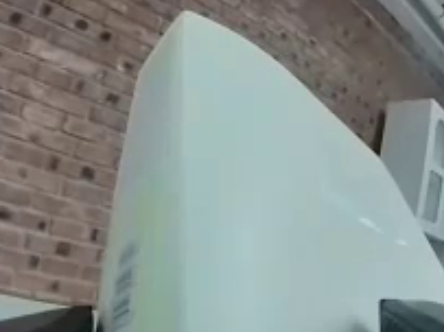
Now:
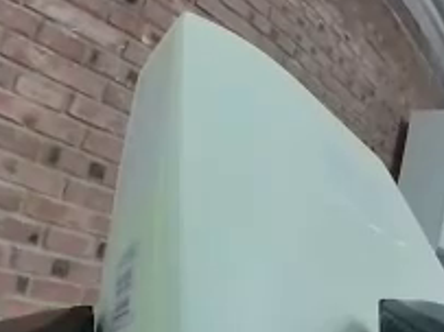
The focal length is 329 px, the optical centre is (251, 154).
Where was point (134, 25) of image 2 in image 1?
[110, 57]
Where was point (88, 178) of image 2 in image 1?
[81, 178]
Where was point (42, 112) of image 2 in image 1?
[43, 131]
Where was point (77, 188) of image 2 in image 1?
[73, 187]
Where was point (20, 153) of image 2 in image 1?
[29, 163]
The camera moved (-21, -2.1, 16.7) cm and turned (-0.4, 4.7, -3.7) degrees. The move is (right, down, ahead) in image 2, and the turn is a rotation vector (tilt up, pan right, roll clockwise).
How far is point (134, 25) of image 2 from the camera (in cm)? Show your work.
In image 1: (110, 57)
Lens distortion: too large to triangulate
Estimated depth ≈ 76.0 cm
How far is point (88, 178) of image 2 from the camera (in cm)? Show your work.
In image 1: (81, 178)
Lens distortion: too large to triangulate
Estimated depth ≈ 70.6 cm
